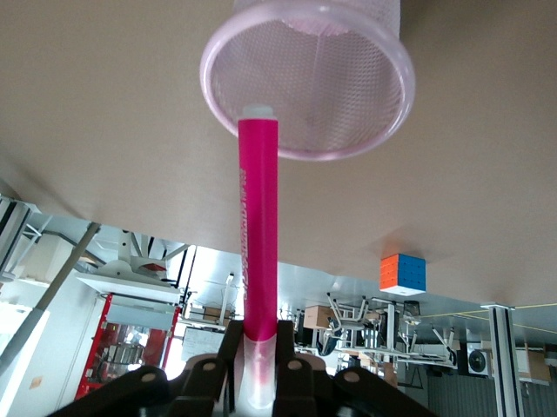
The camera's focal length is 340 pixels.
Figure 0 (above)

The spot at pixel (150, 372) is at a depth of 11.1 centimeters.
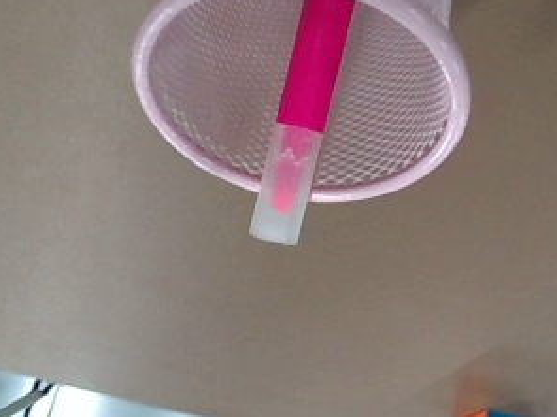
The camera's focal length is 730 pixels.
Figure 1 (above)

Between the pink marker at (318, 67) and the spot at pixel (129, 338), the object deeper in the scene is the spot at pixel (129, 338).
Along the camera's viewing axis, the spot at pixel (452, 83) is 15.9 centimeters out.
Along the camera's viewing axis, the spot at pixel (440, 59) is 15.3 centimeters out.
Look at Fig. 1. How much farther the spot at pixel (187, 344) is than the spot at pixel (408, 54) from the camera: 38.0 centimeters.
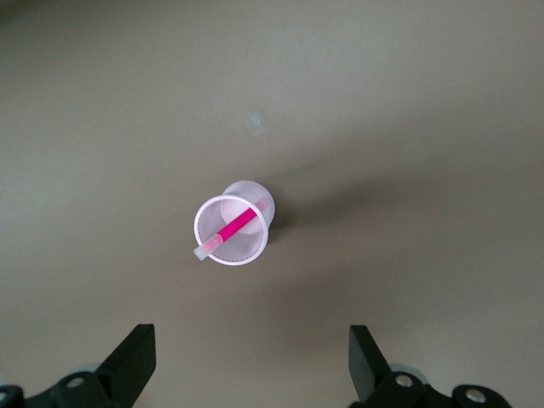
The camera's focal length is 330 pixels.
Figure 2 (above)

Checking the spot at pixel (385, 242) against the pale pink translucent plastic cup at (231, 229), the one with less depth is the pale pink translucent plastic cup at (231, 229).
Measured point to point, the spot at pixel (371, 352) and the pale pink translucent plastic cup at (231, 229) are 29.3 centimeters apart.
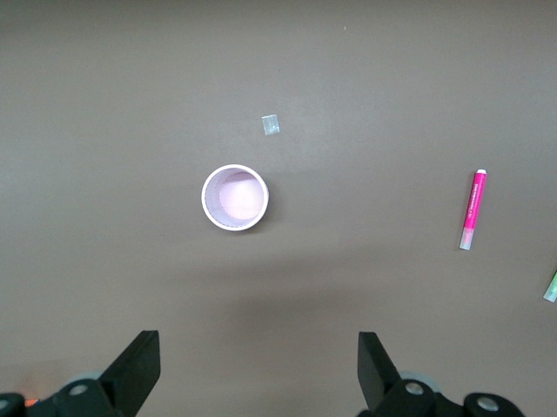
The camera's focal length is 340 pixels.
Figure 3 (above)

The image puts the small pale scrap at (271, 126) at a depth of 52.9 centimeters.
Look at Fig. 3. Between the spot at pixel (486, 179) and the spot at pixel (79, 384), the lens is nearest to the spot at pixel (79, 384).
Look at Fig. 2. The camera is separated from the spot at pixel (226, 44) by 41.1 centimeters.
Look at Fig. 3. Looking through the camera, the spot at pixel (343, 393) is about 57.9 centimeters away.
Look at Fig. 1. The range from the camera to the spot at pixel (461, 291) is 44.8 centimeters.
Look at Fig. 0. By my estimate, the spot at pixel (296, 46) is 18.1 centimeters from the camera.
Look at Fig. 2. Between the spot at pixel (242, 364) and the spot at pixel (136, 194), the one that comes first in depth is the spot at pixel (136, 194).
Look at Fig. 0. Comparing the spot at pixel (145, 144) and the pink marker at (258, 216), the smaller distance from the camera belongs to the pink marker at (258, 216).
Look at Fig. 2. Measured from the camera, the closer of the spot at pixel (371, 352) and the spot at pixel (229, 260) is the spot at pixel (371, 352).
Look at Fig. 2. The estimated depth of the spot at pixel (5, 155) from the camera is 49.7 centimeters.
